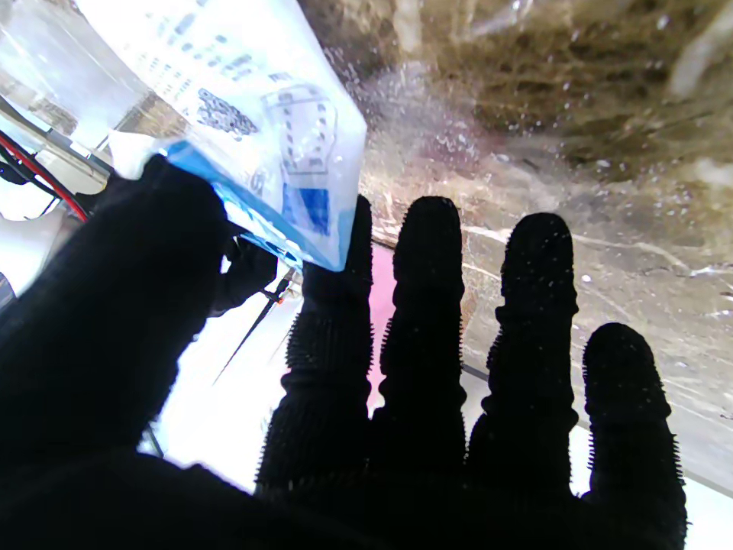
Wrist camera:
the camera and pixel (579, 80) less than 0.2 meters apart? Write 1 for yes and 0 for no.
1
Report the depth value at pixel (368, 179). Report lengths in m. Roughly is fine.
0.18 meters, roughly.
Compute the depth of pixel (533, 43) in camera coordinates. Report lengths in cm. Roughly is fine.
About 8 centimeters.
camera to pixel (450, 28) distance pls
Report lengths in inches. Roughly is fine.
Estimated at 3 inches.
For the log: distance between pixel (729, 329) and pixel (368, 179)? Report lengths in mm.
About 145 millimeters.
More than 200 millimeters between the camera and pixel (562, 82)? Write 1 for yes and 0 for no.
0
